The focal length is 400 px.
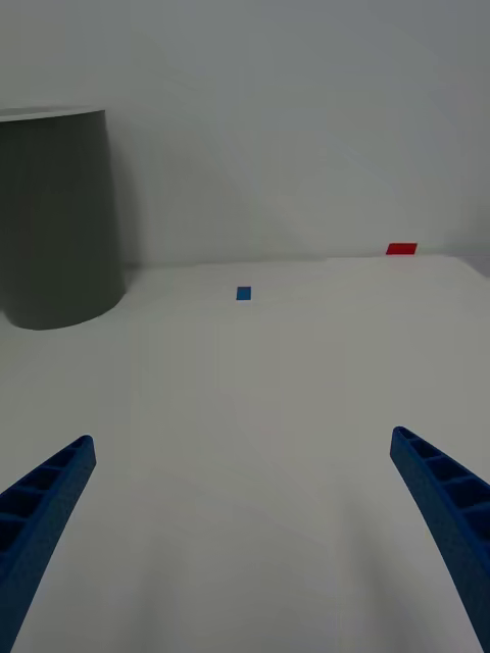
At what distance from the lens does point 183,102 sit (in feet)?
1.662

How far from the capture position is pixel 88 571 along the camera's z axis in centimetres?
23.9

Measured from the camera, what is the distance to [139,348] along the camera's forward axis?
0.440 metres

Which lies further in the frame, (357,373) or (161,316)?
(161,316)

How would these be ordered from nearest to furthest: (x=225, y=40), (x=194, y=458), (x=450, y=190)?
1. (x=194, y=458)
2. (x=225, y=40)
3. (x=450, y=190)

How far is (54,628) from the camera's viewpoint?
8.46 inches

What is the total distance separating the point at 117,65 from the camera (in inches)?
19.03

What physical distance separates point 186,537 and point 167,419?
4.31 inches

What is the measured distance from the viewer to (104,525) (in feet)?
0.865

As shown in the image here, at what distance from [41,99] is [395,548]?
607 millimetres

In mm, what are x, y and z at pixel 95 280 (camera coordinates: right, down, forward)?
(-174, -59, 479)

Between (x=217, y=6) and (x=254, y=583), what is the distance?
56.5cm

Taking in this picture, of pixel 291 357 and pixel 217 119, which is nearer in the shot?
pixel 291 357

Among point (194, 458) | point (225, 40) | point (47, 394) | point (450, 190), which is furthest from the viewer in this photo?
point (450, 190)

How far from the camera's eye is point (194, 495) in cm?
28.1

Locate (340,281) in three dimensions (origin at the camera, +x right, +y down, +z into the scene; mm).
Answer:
(138, -67, 558)

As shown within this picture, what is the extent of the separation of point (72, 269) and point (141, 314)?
0.315ft

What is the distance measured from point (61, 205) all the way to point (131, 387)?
0.660 feet

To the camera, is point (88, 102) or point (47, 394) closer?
point (47, 394)

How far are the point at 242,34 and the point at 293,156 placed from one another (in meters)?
0.154

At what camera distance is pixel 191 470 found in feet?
0.980

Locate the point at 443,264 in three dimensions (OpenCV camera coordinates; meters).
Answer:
(0.300, -0.096, 0.590)

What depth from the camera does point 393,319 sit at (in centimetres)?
46.7
